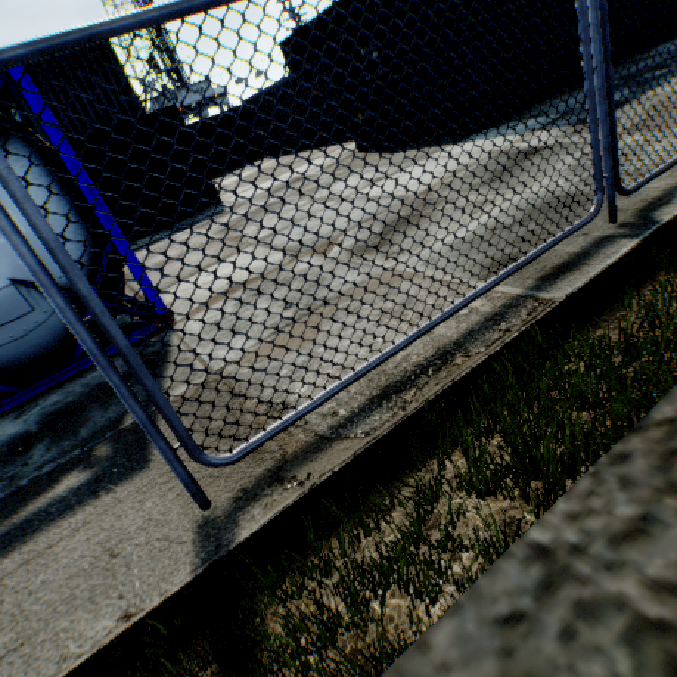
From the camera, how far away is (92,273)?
5516 millimetres

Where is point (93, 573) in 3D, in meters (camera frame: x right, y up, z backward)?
(-1.27, -1.22, -2.49)

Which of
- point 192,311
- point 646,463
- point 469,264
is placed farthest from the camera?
point 192,311

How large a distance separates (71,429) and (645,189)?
18.2 ft

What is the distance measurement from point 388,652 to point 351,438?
115 centimetres

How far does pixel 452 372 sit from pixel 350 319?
140cm

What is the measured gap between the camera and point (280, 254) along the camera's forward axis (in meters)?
6.88

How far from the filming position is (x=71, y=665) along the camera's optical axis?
2.04 m

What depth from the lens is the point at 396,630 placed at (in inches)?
65.9

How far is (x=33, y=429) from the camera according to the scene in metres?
4.49

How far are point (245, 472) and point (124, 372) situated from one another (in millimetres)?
2778

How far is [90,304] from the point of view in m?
2.10

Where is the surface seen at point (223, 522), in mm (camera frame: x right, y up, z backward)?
(-591, -957, -2456)

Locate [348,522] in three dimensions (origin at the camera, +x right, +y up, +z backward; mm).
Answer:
(56, -929, -2356)

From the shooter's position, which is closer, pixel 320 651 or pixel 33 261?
pixel 320 651

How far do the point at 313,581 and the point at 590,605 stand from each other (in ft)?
4.66

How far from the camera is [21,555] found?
286cm

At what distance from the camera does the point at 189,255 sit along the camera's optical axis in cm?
930

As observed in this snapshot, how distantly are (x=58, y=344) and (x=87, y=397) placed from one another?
1221mm

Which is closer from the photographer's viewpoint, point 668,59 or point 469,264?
point 469,264

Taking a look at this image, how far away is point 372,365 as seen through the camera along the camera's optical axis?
294 centimetres

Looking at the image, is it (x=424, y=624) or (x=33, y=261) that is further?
(x=33, y=261)

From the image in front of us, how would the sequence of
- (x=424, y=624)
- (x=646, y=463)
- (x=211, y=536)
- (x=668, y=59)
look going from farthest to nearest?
(x=668, y=59) > (x=211, y=536) > (x=424, y=624) > (x=646, y=463)
